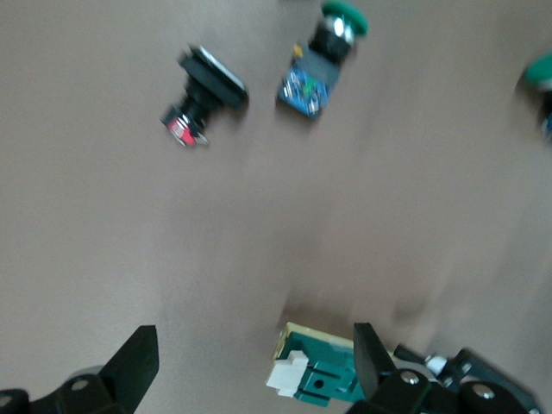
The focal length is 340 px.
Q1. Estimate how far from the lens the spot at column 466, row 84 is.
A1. 28.3cm

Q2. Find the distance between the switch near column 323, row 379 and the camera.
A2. 27.3cm

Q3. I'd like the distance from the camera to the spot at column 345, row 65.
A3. 26.7cm

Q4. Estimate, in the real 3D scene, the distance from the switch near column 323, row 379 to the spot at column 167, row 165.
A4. 21.6cm

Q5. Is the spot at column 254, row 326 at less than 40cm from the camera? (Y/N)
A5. Y

